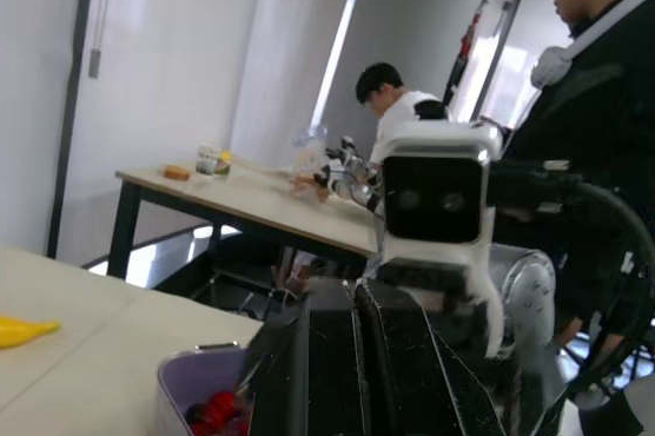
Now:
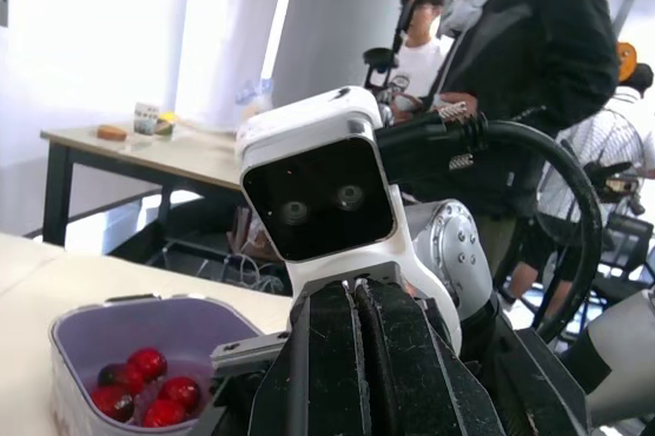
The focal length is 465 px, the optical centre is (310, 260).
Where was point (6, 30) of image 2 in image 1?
[96, 81]
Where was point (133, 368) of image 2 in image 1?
[215, 408]
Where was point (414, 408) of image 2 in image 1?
on the gripper
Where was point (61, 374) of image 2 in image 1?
[166, 412]
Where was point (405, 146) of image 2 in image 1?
moved
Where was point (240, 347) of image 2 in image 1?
hidden
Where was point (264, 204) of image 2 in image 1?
moved
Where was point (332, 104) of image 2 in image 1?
moved
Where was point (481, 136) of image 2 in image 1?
moved
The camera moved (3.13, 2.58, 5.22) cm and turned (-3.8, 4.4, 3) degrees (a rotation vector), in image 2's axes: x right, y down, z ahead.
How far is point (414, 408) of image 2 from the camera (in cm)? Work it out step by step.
Same point in image 1: it moves with the camera, so can't triangulate
Depth by eye ≈ 5.9 cm
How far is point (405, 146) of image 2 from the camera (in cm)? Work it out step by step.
Same point in image 1: it moved, so can't triangulate
Depth by eye ≈ 13.3 cm
